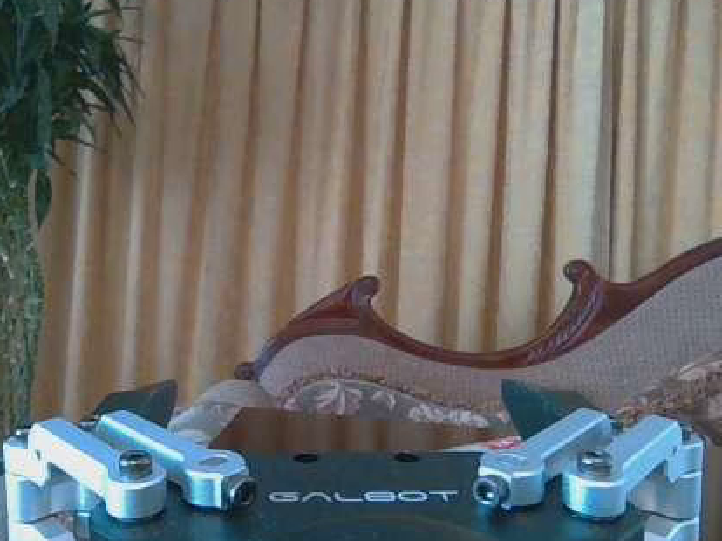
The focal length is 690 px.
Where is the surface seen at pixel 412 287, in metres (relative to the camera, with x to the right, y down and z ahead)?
(0.170, 0.053, 2.355)

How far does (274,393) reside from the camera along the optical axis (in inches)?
68.64

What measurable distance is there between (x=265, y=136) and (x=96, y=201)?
0.645 metres

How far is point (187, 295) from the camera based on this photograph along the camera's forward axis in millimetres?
2397

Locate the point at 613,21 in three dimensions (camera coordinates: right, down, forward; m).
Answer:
(0.835, -0.829, 2.302)

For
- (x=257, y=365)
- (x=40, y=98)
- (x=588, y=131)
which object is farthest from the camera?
(x=588, y=131)

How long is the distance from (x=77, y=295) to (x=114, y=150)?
0.527 m

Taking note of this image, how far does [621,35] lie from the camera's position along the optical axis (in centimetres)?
231.3

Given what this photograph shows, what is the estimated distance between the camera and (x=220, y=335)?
2.405m

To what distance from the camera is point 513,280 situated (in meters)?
2.336

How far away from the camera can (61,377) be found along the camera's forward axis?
235.7 centimetres

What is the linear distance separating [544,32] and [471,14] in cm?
24.9

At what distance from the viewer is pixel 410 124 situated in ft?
7.664

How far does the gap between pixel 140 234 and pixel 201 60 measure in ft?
2.135

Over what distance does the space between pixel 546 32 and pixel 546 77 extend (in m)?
0.153

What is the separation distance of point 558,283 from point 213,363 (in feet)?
3.951

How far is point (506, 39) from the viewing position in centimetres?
232.0

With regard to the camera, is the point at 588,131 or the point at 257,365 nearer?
the point at 257,365

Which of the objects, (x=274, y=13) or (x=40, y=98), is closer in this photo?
(x=40, y=98)

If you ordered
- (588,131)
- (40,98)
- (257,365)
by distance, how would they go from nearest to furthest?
1. (40,98)
2. (257,365)
3. (588,131)

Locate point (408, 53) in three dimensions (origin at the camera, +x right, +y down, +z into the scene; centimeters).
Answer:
(16.3, -74.7, 233.5)

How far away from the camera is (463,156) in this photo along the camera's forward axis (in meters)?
2.339

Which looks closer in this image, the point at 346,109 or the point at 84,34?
the point at 84,34
